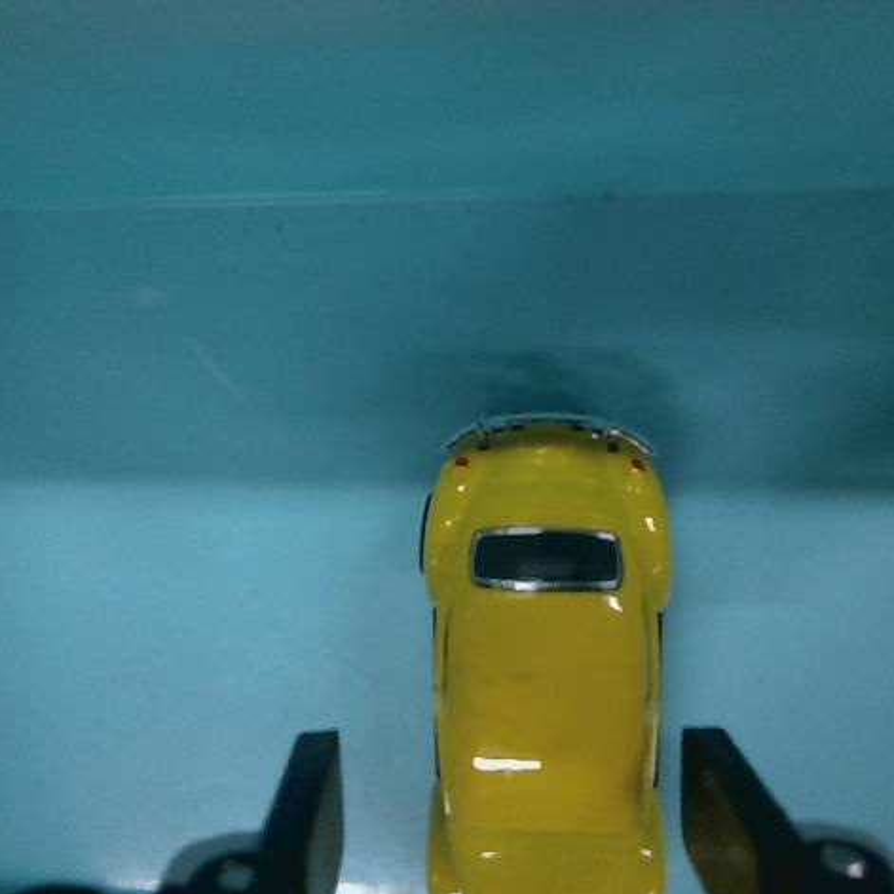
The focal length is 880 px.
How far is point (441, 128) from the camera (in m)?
0.14
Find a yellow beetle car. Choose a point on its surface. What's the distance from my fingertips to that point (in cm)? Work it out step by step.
Where the fingertips would meet: at (509, 773), depth ≈ 16.0 cm
Yellow beetle car: at (543, 545), depth ≈ 15.3 cm
Forward = object depth - fingertip depth = 15.3 - 16.0 = -0.7 cm
Right of the fingertips ≈ 0.5 cm
Down from the fingertips ≈ -4.2 cm
Straight-line distance = √(forward² + right² + down²) = √((-0.7)² + 0.5² + (-4.2)²) = 4.3 cm
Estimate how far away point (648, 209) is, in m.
0.18
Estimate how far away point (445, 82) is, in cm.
11.8
